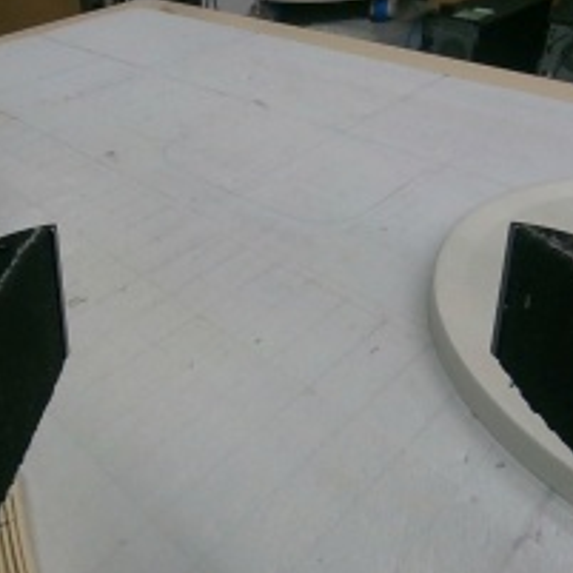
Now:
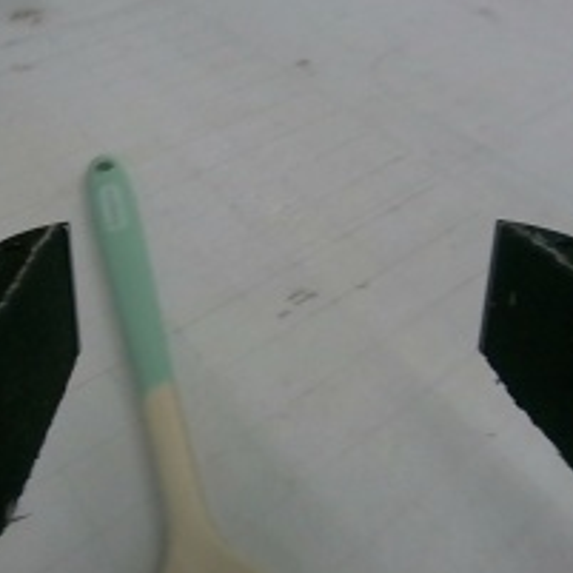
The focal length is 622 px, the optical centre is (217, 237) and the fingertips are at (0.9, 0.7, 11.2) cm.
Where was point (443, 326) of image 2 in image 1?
[174, 307]
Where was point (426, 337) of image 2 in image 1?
[160, 315]
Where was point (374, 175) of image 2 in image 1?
[146, 220]
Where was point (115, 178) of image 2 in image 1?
out of view
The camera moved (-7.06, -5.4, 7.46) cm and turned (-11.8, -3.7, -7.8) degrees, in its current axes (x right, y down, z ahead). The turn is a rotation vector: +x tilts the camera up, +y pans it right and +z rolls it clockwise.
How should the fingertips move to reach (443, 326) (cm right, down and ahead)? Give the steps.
Same point in image 1: (174, 307)
Lens distortion: small
With the camera's turn undone = (174, 307) rotated by (11.8, 3.7, 7.8) degrees = (214, 175)
Parallax in x = 214 - 443 = -229 px
Pixels from centre = 214 - 217 = -3 px
Depth = (focal length * move right - pixels from centre * move ahead) / parallax = (622 * (-7.06) - (-3) * 7.46) / (-229) = (-4391.32 - (-22.38)) / (-229) = -4368.94 / (-229) = 19.1 cm
Right of the camera = (x - centre x) * depth / focal length = (443 - 217) * 19.1 / 622 = 6.9 cm
Down from the camera = (y - centre y) * depth / focal length = (326 - 237) * 19.1 / 622 = 2.7 cm
From the fingertips = (right, down, depth) - fingertips = (6.9, 2.7, 19.1) - (0.9, 0.7, 11.2) = (6.0, 2.0, 7.9) cm
If I closed now, would that point be between the fingertips? no
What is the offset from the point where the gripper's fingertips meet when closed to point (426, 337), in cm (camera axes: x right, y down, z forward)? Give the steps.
Same point in image 1: (160, 315)
Lens distortion: small
With the camera's turn undone = (160, 315) rotated by (11.8, 3.7, 7.8) degrees = (199, 181)
Parallax in x = 199 - 426 = -227 px
Pixels from centre = 199 - 217 = -18 px
Depth = (focal length * move right - pixels from centre * move ahead) / parallax = (622 * (-7.06) - (-18) * 7.46) / (-227) = (-4391.32 - (-134.28)) / (-227) = -4257.04 / (-227) = 18.8 cm
Right of the camera = (x - centre x) * depth / focal length = (426 - 217) * 18.8 / 622 = 6.3 cm
Down from the camera = (y - centre y) * depth / focal length = (337 - 237) * 18.8 / 622 = 3.0 cm
From the fingertips = (right, down, depth) - fingertips = (6.3, 3.0, 18.8) - (0.9, 0.7, 11.2) = (5.4, 2.3, 7.6) cm
If I closed now, would that point be between the fingertips? no
